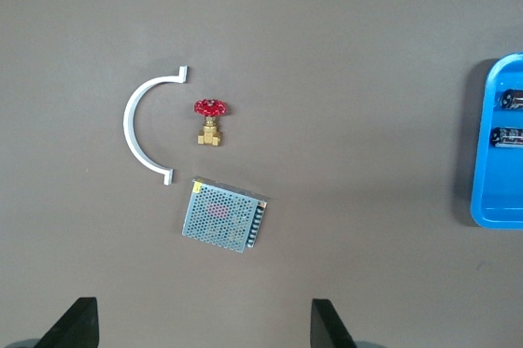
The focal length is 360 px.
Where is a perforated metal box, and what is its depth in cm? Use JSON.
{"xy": [225, 215], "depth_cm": 61.1}
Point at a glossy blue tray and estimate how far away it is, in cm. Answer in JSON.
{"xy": [497, 197], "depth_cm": 58.3}
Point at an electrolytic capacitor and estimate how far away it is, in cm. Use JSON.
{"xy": [502, 136], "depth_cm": 53.8}
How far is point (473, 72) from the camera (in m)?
0.548
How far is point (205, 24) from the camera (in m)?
0.580
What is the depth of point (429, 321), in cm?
64.4
